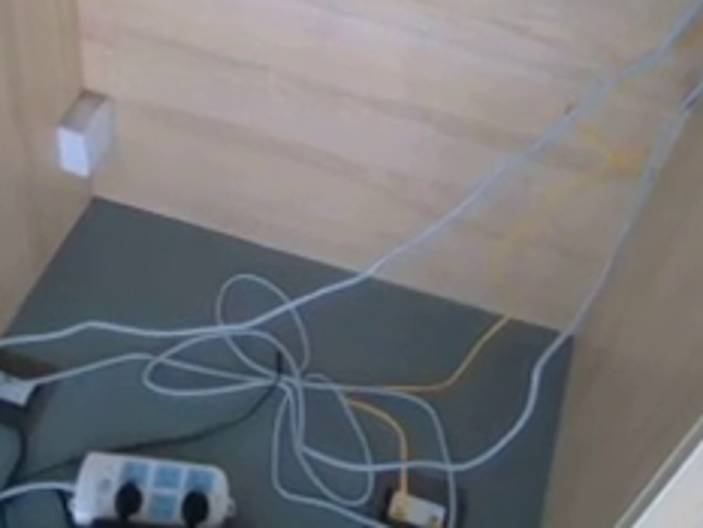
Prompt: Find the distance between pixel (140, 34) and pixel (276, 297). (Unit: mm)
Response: Roughly 396 mm.

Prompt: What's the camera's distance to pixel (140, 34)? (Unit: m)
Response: Its depth is about 1.235 m.

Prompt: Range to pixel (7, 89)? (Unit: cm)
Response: The camera is 112.4 cm from pixel (7, 89).

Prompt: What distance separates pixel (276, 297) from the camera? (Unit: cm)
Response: The camera is 139.3 cm from pixel (276, 297).

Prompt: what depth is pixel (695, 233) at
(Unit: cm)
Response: Looks like 95.6 cm.

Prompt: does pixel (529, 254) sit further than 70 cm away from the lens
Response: yes

